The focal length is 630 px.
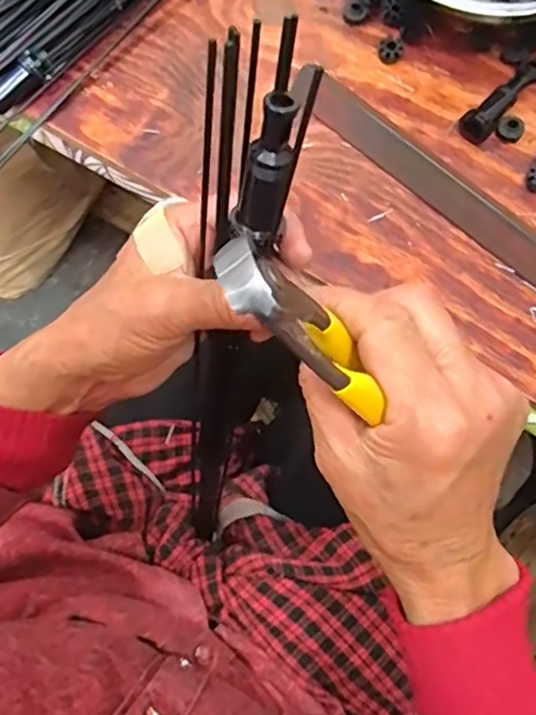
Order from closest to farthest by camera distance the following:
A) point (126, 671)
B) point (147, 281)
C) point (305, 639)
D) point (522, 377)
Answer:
point (147, 281), point (126, 671), point (522, 377), point (305, 639)

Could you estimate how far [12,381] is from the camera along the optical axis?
0.30m

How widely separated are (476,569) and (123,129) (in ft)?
1.27

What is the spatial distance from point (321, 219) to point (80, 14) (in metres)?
0.25

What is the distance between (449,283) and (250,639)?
0.30m

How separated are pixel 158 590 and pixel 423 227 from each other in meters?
0.33

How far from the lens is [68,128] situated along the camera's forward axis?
1.559 feet

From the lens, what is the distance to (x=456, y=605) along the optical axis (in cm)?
25.3

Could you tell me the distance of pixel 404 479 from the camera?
0.766ft

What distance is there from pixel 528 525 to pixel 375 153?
0.81 meters

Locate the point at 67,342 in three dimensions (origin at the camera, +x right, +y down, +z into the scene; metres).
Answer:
(-0.092, -0.008, 0.293)

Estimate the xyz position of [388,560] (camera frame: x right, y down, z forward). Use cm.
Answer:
(4.9, 8.2, 25.8)

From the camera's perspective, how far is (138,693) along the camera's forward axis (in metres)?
0.31

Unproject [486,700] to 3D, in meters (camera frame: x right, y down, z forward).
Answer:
(0.087, 0.136, 0.256)

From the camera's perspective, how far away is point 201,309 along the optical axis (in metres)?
0.27

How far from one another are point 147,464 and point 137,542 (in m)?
0.07

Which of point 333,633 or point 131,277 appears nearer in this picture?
point 131,277

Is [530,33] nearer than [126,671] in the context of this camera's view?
No

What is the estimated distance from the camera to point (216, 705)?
32.9cm

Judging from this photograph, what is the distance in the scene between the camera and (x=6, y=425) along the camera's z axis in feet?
1.01

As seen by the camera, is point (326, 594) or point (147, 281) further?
point (326, 594)

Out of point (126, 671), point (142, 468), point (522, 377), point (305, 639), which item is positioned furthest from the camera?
point (142, 468)

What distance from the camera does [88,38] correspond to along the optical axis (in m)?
0.48
